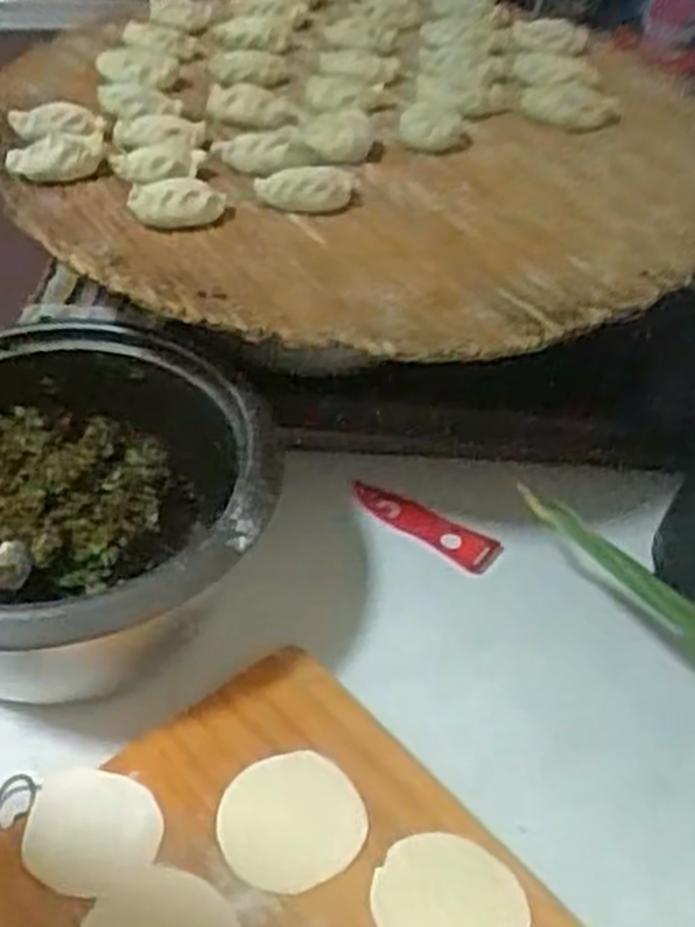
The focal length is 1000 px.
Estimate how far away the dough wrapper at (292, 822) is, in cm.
49.3
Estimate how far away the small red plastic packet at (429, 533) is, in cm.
66.6
